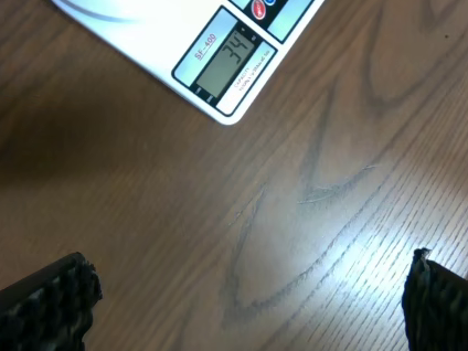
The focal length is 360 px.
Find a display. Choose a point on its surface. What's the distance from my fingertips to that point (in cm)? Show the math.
Where the fingertips would meet: pixel (250, 279), depth ≈ 9.5 cm
Display: pixel (233, 53), depth ≈ 27.6 cm
Ahead = object depth - fingertip depth = 27.6 - 9.5 = 18.1 cm
Right of the fingertips ≈ -1.5 cm
Down from the fingertips ≈ -11.0 cm
Total distance = sqrt(ahead^2 + right^2 + down^2) = sqrt(18.1^2 + (-1.5)^2 + (-11.0)^2) = 21.2 cm
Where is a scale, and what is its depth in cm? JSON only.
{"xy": [209, 29], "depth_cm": 27.1}
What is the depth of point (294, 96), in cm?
30.0
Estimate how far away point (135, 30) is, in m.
0.262
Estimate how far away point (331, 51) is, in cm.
30.6
